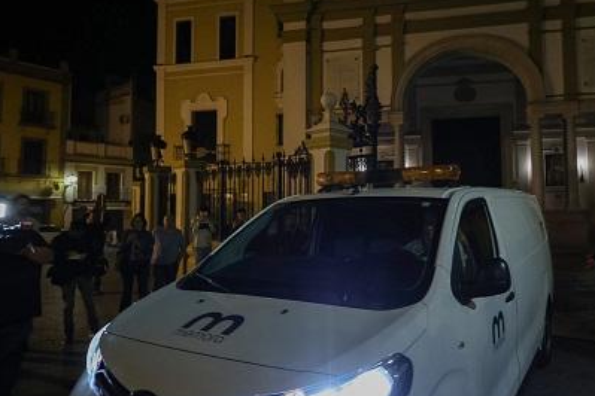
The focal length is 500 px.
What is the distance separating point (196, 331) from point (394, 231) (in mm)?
1702

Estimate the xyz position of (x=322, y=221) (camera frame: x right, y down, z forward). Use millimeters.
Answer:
(216, 185, 4096)

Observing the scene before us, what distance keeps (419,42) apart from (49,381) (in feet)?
47.2

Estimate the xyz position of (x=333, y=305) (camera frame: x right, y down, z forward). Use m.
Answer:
(0.18, 0.53, 2.49)

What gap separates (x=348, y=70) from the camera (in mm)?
17186

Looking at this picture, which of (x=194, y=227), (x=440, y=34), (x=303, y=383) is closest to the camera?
(x=303, y=383)

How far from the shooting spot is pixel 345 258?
342 centimetres

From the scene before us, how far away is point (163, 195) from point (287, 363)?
10.5 meters

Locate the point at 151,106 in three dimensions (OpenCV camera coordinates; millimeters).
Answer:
(-11079, -7121, 40420)

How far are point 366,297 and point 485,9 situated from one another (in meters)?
15.8

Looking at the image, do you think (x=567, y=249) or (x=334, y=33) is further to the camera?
(x=334, y=33)

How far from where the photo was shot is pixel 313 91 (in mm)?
17549

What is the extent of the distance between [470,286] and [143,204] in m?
10.6

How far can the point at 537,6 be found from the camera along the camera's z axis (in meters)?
14.9

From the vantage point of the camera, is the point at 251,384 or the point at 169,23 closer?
the point at 251,384

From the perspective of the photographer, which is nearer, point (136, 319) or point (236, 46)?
point (136, 319)

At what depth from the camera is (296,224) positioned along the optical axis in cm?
413

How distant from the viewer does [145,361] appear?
2.33 metres

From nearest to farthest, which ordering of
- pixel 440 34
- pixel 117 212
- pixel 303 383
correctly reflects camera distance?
pixel 303 383 < pixel 440 34 < pixel 117 212

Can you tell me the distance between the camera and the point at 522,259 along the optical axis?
4038mm

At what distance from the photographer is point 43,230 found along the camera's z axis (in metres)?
24.0

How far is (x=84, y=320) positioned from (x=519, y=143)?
577 inches

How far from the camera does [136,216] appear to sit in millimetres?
9267
